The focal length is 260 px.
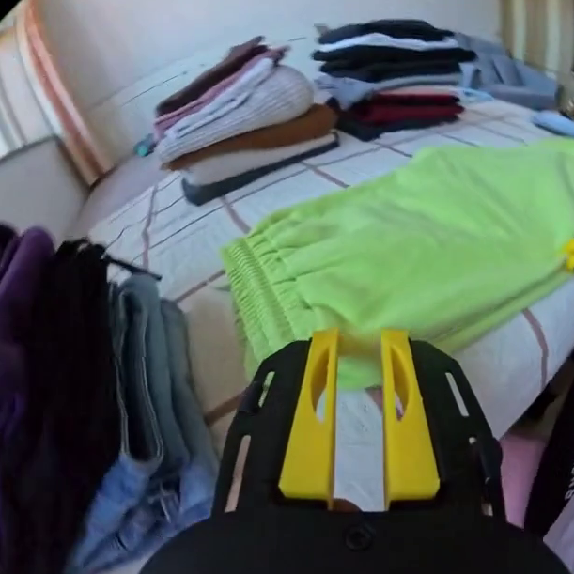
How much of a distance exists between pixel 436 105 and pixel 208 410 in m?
1.036

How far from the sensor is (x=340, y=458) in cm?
22.0

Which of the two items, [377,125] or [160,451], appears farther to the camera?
[377,125]

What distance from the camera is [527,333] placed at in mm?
239

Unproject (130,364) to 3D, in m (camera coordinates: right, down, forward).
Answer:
(-0.157, 0.067, 0.232)

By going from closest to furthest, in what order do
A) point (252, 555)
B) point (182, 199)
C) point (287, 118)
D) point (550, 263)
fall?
point (252, 555) < point (550, 263) < point (287, 118) < point (182, 199)

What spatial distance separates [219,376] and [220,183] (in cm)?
52.8

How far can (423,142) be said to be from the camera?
2.170 ft

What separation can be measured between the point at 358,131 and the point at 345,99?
12.3 cm

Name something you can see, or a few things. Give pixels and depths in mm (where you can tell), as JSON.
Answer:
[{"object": "elastic waistband", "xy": [269, 280]}, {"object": "bright green long pants", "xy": [438, 242]}, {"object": "bed", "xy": [504, 345], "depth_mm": 239}]

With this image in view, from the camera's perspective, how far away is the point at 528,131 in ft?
2.195

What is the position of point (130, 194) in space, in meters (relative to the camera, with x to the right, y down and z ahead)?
(-0.778, -0.467, 1.176)

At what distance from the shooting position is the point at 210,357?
1.129 ft

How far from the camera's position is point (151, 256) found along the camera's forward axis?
1.979 ft

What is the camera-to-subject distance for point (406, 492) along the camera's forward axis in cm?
4.7

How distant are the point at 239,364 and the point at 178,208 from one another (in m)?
0.594

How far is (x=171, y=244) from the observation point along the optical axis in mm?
606

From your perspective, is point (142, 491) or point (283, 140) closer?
point (142, 491)
